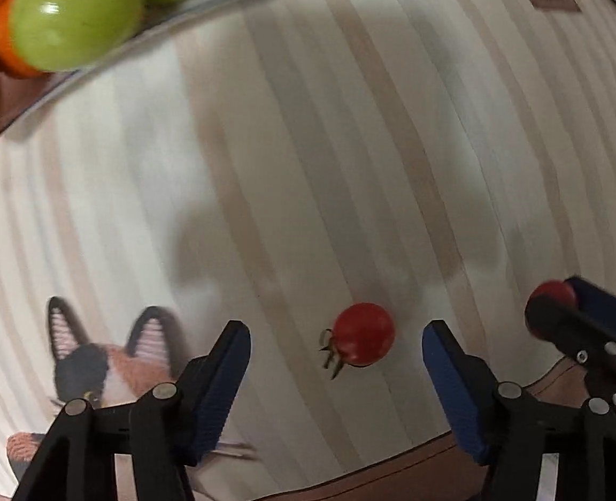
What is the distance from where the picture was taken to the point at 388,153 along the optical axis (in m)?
0.14

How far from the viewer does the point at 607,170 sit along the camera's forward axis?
149 millimetres

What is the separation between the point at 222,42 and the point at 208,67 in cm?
1.6

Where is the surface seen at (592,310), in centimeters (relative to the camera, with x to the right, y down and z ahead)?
(13.1, 3.0, 10.8)

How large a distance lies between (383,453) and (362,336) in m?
0.08

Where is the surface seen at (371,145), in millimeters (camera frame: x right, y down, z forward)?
(29, -48, 144)

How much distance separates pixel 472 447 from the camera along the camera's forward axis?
61 mm

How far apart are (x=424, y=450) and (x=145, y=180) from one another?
20.4 cm

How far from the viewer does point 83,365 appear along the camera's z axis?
5.70 inches

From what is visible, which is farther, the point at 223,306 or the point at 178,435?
the point at 223,306

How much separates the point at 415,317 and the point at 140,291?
0.13 metres

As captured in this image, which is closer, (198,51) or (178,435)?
(178,435)

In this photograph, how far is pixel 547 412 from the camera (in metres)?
0.06

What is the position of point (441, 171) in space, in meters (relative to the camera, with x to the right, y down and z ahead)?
(0.064, -0.038, 0.145)

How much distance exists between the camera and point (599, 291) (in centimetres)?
10.7

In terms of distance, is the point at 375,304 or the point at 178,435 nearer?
the point at 178,435

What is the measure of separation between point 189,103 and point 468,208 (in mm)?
146

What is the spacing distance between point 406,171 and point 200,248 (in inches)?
3.97

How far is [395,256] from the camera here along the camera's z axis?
146mm

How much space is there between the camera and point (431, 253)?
0.482 ft

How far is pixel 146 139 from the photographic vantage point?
14.0 cm
